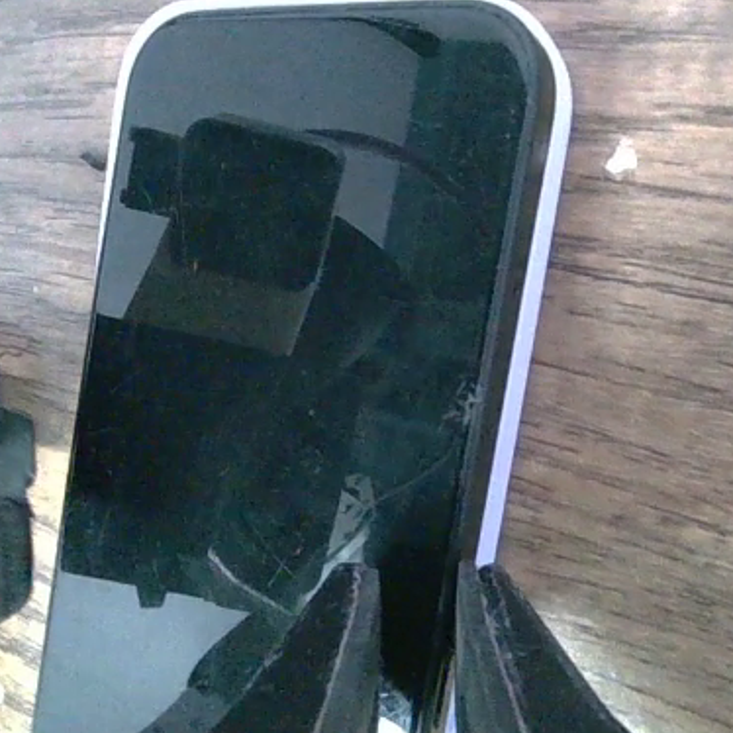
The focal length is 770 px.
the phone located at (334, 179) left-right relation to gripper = Left.
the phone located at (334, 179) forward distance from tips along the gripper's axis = 31 millimetres.
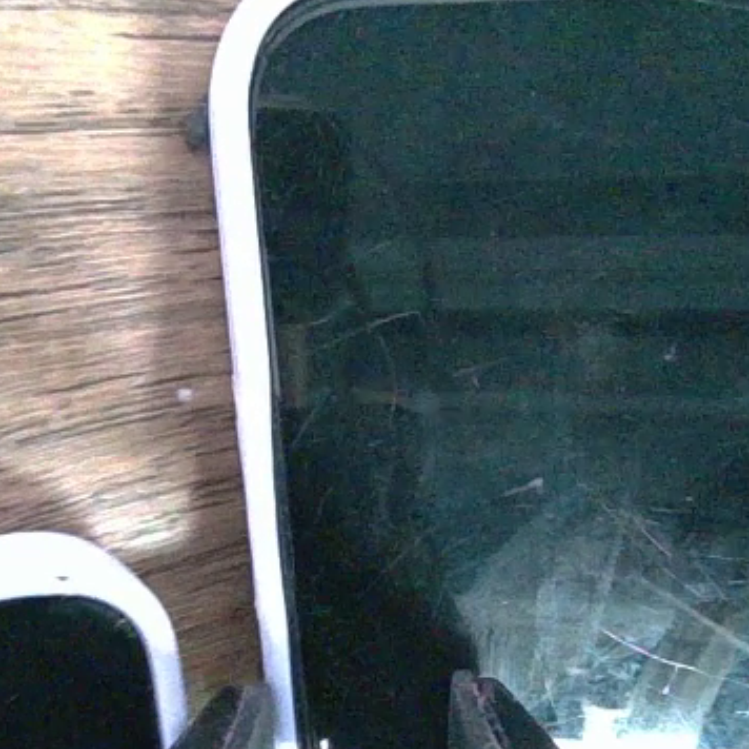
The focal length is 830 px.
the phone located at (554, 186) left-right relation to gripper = Right.
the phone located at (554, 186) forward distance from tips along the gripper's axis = 17 millimetres.
